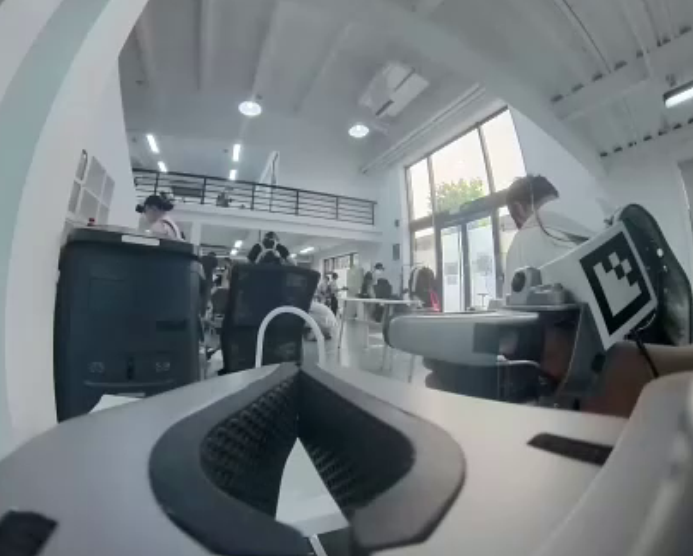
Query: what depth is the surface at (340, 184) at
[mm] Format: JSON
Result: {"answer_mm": 6628}
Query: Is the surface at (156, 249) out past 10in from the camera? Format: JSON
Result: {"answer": true}
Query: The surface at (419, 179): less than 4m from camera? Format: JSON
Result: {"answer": false}
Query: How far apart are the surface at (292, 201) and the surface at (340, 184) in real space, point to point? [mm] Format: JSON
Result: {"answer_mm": 1466}
